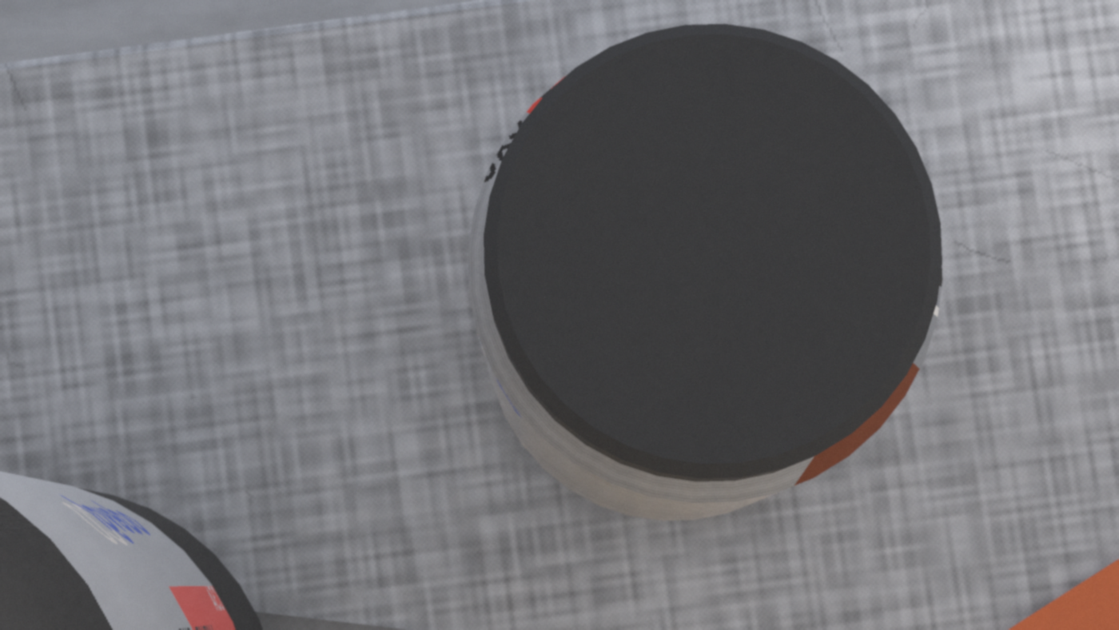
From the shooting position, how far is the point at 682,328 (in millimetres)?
348

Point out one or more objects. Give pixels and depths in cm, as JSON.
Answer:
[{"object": "jar", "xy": [703, 270], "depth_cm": 34.9}]

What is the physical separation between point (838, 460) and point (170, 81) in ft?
0.588

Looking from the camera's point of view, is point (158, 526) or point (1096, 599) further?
point (1096, 599)

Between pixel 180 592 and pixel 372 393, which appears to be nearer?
pixel 180 592

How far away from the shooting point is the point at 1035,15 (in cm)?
48.4

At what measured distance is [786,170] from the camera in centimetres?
35.1

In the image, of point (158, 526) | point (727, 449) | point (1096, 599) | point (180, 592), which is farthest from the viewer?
point (1096, 599)

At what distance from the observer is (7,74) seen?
0.482m

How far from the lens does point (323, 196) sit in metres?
0.480

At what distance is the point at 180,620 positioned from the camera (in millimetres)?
374

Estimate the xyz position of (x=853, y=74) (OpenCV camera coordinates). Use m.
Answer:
(0.043, -0.035, 0.354)

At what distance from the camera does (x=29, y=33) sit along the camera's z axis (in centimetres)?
90.9

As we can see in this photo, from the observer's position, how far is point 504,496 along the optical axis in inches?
18.65

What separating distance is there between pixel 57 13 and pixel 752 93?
0.580 meters

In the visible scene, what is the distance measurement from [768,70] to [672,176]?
21 mm

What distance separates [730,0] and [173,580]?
0.557ft

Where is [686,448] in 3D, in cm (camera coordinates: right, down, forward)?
(1.8, 1.9, 34.7)
